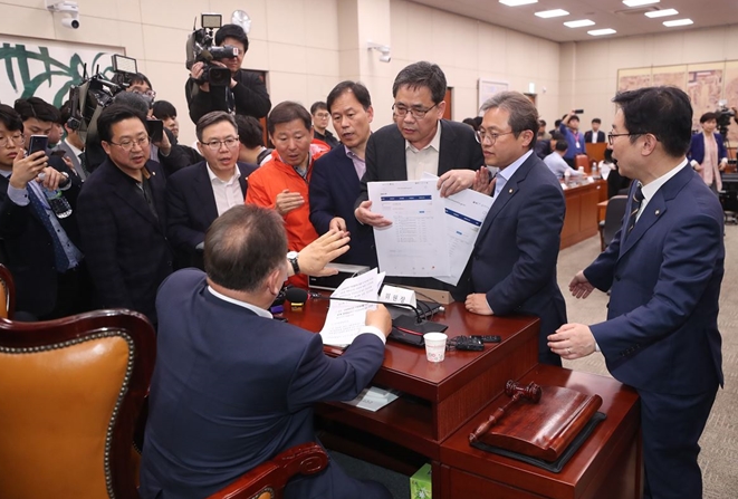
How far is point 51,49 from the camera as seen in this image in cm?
520

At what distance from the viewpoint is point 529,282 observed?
175cm

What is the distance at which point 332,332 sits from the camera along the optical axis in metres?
1.67

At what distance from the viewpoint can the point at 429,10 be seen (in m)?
9.98

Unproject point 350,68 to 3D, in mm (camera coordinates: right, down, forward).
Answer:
(-286, -2723, 8183)

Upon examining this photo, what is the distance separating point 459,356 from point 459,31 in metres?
10.5

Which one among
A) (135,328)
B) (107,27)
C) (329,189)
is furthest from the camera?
(107,27)

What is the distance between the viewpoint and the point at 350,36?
8098mm

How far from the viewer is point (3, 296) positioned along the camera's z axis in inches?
67.6

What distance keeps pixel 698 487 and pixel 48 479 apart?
71.5 inches

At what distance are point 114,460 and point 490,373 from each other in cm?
102

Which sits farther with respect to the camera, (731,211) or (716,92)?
(716,92)

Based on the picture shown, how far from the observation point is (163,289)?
5.06 ft

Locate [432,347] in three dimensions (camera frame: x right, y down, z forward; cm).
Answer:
(17, 26, 145)

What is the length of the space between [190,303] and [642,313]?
125 cm

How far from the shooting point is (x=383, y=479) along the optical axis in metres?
2.29

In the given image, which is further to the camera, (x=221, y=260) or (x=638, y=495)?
(x=638, y=495)

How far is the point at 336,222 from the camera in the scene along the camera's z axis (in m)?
2.08

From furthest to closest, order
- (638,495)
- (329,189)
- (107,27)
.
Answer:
(107,27)
(329,189)
(638,495)

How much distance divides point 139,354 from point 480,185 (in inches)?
51.0

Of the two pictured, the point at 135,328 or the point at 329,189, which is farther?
the point at 329,189

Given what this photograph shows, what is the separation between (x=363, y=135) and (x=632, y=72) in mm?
13797

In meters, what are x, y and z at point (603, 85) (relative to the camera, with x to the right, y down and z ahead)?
(6.18, -4.32, 14.32)
